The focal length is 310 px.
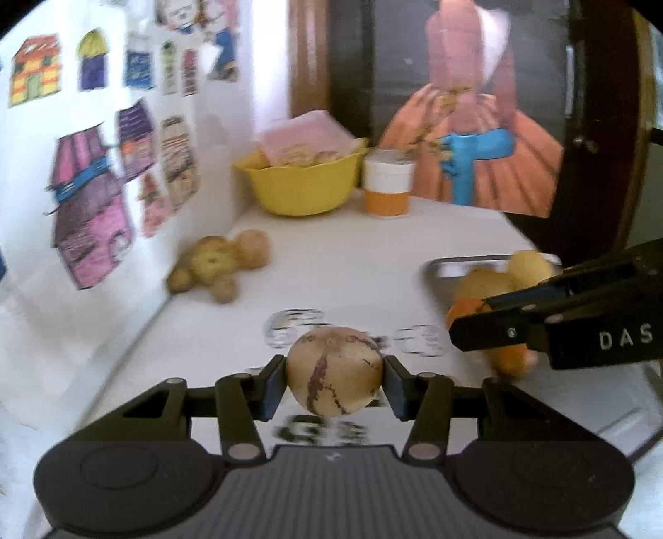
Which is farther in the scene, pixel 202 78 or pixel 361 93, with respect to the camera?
pixel 361 93

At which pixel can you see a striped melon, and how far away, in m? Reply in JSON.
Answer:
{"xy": [333, 381], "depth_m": 0.128}

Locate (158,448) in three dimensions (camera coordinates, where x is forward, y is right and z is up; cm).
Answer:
(5.4, -3.9, -3.6)

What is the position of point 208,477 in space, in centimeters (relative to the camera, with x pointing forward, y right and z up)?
(4.8, -2.5, -3.8)

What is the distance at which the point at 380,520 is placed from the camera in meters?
0.040

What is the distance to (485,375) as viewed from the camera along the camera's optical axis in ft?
0.701

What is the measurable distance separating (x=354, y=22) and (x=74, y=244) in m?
0.802

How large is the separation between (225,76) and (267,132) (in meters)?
0.121

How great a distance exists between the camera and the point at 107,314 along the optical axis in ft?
0.621

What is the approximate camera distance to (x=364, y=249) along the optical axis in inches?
15.58

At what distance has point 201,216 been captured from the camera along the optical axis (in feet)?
1.162

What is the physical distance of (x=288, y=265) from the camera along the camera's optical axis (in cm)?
36.1

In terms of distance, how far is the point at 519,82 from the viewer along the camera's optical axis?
596 millimetres

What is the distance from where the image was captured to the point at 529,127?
664 millimetres

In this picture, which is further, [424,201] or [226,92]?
[424,201]

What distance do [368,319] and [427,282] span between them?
0.273 feet

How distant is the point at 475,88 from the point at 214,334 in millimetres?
837

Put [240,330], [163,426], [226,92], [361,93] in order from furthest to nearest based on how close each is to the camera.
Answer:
[361,93] > [226,92] > [240,330] > [163,426]
